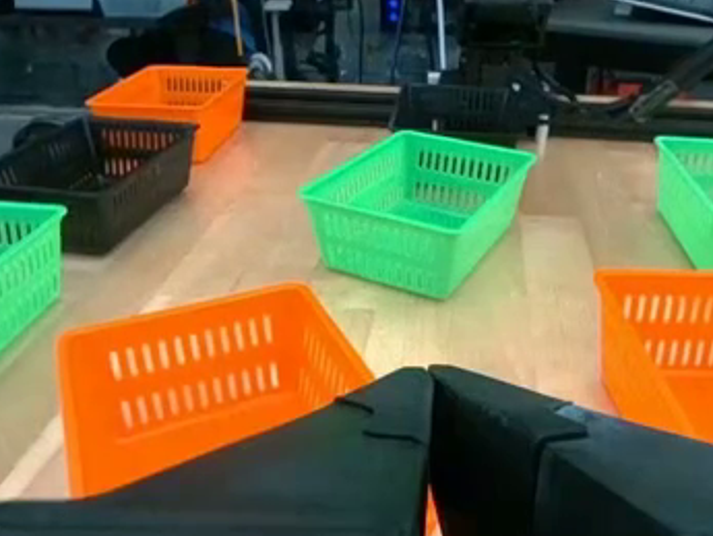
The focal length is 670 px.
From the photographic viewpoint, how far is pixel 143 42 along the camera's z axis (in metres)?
2.059

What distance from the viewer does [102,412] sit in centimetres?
29.7

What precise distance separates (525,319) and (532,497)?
35.6 cm

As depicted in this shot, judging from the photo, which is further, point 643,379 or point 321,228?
point 321,228

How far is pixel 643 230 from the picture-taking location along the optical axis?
51.7 centimetres

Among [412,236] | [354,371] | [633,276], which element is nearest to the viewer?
[354,371]

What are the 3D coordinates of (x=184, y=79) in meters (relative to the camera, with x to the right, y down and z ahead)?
(-0.184, -0.201, 0.723)

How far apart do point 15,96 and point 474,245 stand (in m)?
3.392

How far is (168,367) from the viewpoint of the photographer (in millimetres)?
307

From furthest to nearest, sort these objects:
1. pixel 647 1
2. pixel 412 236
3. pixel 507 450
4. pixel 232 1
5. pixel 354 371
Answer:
pixel 232 1 > pixel 647 1 > pixel 412 236 > pixel 354 371 > pixel 507 450

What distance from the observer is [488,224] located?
0.445 m

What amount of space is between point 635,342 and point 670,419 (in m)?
0.044

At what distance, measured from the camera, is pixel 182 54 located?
2074 millimetres

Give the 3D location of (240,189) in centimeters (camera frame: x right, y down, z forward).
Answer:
(-9.9, -6.7, 57.8)

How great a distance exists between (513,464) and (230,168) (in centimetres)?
57.7

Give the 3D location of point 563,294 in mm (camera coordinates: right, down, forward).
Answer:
(135, 18, 435)

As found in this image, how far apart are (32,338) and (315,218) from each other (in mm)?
182

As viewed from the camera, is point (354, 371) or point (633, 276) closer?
point (354, 371)

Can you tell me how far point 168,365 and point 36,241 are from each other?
137 mm

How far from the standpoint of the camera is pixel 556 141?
2.299ft

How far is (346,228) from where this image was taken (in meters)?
0.427

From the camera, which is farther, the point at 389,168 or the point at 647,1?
the point at 647,1

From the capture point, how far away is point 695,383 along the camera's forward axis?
1.142 feet
